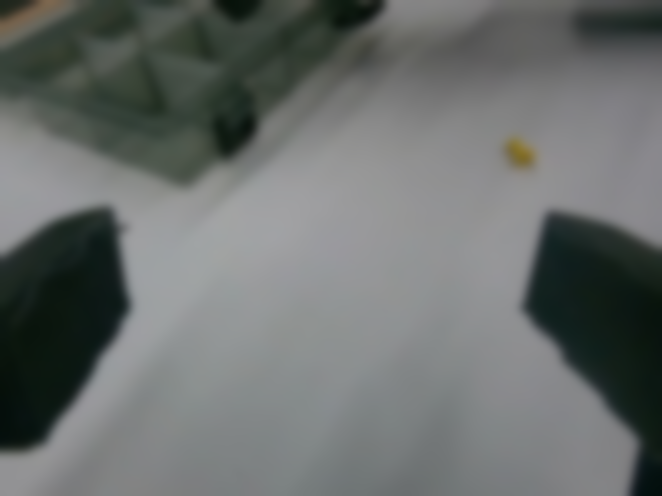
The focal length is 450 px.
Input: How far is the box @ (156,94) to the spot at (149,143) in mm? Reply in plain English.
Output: Just about 59 millimeters.
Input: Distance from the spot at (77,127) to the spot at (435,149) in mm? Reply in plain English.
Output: That's roughly 196 millimeters.
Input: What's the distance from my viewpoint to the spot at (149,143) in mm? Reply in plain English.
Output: The camera is 212 millimeters from the spot at (149,143).
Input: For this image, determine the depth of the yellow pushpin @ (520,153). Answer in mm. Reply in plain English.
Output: 221 millimeters or so.
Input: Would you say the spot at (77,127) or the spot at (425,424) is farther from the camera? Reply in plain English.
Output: My answer is the spot at (77,127).
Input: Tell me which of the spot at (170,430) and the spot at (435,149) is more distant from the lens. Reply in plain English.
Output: I think the spot at (435,149).
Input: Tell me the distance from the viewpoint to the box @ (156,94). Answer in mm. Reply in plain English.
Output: I'd estimate 254 millimeters.
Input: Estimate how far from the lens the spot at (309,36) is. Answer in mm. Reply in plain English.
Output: Around 264 millimeters.
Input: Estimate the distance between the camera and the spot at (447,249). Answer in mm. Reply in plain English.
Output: The depth is 193 millimeters.
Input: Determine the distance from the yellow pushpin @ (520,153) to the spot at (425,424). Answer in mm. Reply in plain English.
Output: Around 139 millimeters.
